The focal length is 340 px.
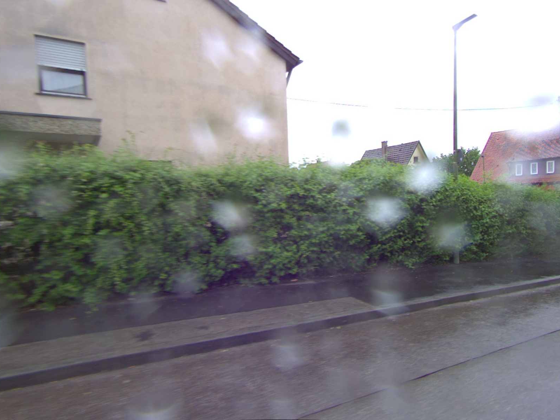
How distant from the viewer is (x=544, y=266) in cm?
1205

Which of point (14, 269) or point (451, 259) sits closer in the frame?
point (14, 269)

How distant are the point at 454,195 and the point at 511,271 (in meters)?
3.84

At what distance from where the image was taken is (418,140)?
4300 centimetres

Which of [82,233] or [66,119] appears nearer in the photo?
[82,233]

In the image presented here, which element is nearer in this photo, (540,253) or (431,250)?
(431,250)

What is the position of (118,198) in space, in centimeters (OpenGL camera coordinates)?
(-229, 16, -490)

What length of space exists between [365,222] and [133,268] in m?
4.55

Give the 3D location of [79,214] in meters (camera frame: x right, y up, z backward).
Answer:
(-2.75, -0.05, -4.76)

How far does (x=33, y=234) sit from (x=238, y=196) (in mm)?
2872

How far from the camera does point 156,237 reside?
17.0 feet

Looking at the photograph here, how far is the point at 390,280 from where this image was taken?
25.9 ft

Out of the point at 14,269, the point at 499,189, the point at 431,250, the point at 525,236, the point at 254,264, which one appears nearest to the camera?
the point at 14,269

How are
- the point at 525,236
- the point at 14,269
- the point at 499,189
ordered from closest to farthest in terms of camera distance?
the point at 14,269 < the point at 499,189 < the point at 525,236

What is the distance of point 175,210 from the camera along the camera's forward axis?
5.20 m

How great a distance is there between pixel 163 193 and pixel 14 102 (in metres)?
5.27

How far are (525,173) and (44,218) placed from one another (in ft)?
114

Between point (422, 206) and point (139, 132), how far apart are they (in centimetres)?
739

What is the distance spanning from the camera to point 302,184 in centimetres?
644

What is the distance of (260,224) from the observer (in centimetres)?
612

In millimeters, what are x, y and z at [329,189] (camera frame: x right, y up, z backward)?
(995, 396, -6877)

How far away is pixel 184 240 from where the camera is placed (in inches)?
216

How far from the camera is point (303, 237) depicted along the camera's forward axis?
654cm
